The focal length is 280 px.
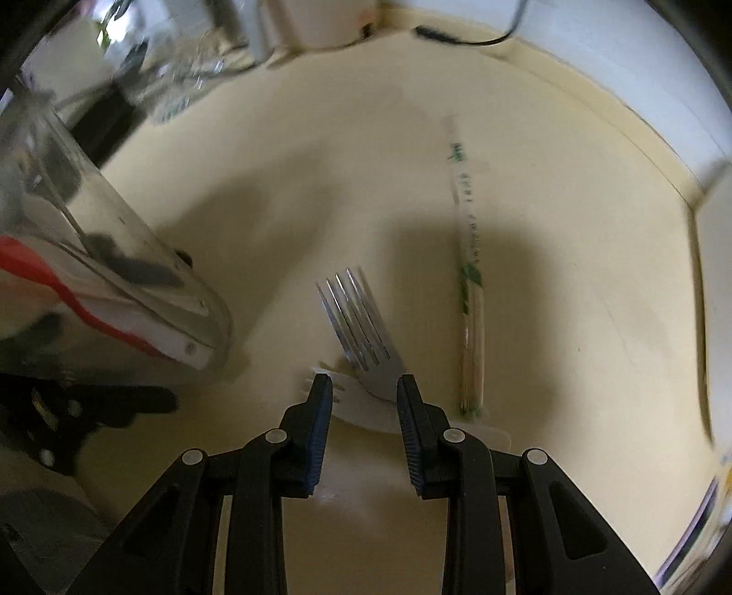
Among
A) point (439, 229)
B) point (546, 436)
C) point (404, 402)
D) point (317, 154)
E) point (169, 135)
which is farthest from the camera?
point (169, 135)

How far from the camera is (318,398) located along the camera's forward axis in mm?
98

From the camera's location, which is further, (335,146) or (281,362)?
(335,146)

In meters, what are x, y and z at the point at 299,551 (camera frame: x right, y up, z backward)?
(-0.034, -0.129, -0.110)

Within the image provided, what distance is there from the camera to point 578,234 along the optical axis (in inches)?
5.97

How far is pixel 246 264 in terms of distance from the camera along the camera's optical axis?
0.521ft

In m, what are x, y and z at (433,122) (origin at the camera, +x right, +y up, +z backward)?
(0.058, 0.153, -0.186)

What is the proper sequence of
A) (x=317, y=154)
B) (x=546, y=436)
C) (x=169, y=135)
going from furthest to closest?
1. (x=169, y=135)
2. (x=317, y=154)
3. (x=546, y=436)

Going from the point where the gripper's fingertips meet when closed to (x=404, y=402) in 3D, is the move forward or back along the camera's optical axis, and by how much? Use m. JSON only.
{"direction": "back", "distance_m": 0.030}

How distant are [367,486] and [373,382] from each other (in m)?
0.053

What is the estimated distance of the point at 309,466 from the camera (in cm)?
7.0

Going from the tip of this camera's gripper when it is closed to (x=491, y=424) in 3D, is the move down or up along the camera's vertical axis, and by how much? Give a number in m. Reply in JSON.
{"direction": "down", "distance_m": 0.020}

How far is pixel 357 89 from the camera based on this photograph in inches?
8.11

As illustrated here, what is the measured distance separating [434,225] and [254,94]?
0.808 feet

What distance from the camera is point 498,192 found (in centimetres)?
16.3

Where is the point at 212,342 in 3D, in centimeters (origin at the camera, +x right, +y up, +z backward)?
(-7.5, -1.5, -12.8)

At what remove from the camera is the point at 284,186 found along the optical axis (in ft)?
0.571

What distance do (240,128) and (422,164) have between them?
0.553 ft

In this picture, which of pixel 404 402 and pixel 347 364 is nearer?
pixel 404 402

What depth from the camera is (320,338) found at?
14.3cm

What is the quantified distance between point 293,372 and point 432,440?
0.084m

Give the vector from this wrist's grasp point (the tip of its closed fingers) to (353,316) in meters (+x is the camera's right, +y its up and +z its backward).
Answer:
(-0.005, 0.035, -0.016)

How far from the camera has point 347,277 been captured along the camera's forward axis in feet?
0.497

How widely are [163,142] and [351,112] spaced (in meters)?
0.212

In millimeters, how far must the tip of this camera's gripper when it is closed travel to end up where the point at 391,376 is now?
15

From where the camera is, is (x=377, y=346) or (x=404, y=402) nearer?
(x=404, y=402)

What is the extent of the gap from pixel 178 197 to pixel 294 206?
0.364 feet
